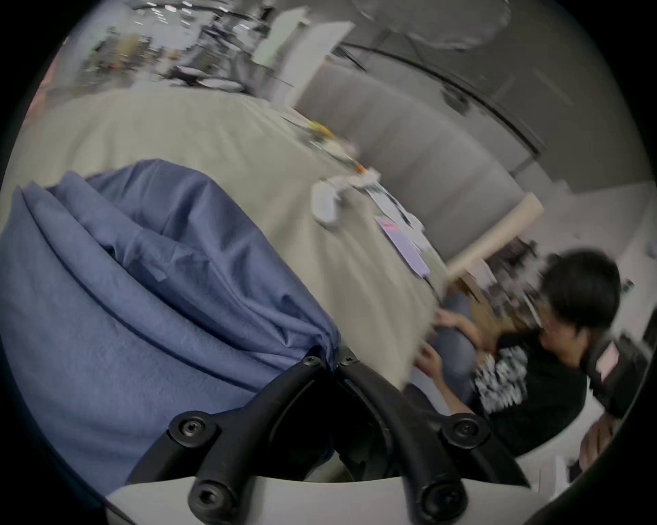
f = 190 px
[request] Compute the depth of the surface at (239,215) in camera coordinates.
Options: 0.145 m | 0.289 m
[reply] 0.145 m
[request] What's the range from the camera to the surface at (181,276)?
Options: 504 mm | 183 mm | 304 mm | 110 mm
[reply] 110 mm
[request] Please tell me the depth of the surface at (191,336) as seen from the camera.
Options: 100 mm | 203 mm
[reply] 100 mm
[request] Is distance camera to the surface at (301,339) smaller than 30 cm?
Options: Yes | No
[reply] Yes
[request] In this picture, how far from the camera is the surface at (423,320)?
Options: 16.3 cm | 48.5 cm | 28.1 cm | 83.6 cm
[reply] 28.1 cm
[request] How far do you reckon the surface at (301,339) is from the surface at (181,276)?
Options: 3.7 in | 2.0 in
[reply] 3.7 in
